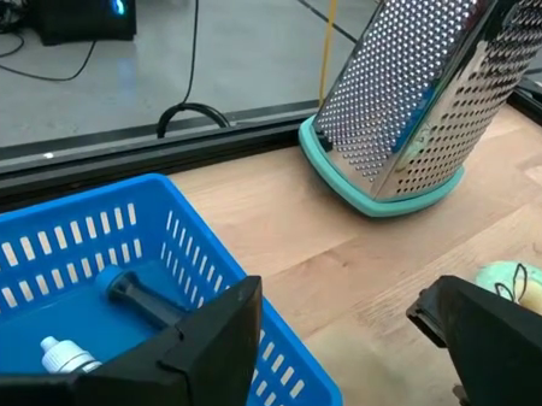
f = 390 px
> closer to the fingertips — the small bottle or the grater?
The small bottle.
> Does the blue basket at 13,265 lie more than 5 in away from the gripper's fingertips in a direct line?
Yes.
